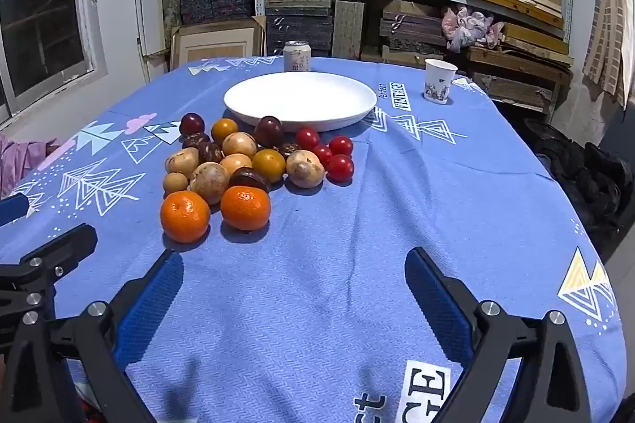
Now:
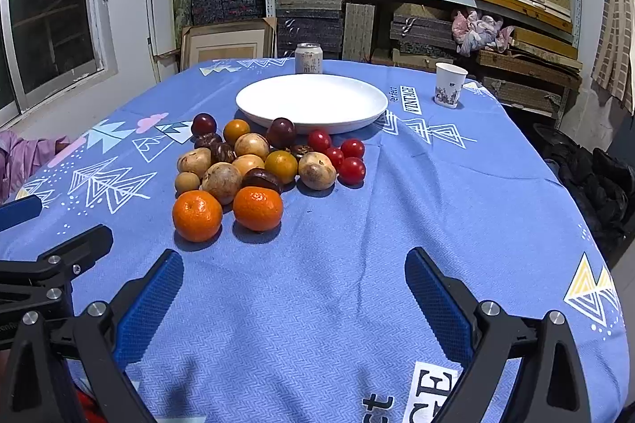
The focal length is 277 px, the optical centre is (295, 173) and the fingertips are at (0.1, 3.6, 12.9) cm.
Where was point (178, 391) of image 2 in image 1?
[168, 394]
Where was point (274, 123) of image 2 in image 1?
[262, 122]
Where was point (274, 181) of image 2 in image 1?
[262, 179]
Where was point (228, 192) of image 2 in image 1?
[216, 191]
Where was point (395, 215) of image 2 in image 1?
[384, 212]
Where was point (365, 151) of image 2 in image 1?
[353, 148]
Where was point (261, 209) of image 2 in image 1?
[248, 209]
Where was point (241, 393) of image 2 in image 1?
[231, 394]
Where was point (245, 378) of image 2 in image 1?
[235, 379]
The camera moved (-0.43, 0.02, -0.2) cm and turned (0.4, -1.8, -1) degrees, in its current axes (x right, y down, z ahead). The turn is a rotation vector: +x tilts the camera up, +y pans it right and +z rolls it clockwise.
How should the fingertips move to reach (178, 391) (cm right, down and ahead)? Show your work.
In image 1: (168, 394)
Lens distortion: too large to triangulate
Depth ≈ 12.5 cm
Right of the camera ≈ -7.7 cm
Down from the camera ≈ 14.3 cm
From the fingertips = (right, down, depth) - fingertips = (-7.7, 14.3, 12.5) - (0.1, 3.6, 12.9) = (-7.8, 10.7, -0.4) cm
Between the fingers? no
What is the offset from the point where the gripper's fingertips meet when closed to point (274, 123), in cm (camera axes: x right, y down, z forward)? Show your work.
In image 1: (262, 122)
Lens distortion: small
With the camera's turn undone = (262, 122) rotated by (-0.4, 1.8, 1) degrees = (272, 124)
Shift in x = 272 - 274 = -2 px, too small to triangulate
Depth ≈ 34.0 cm
Right of the camera = (x - centre x) * depth / focal length = (274 - 295) * 34.0 / 277 = -2.6 cm
Down from the camera = (y - centre y) * depth / focal length = (123 - 173) * 34.0 / 277 = -6.1 cm
From the fingertips = (right, down, depth) - fingertips = (-2.6, -6.1, 34.0) - (0.1, 3.6, 12.9) = (-2.7, -9.7, 21.1) cm
Between the fingers? no
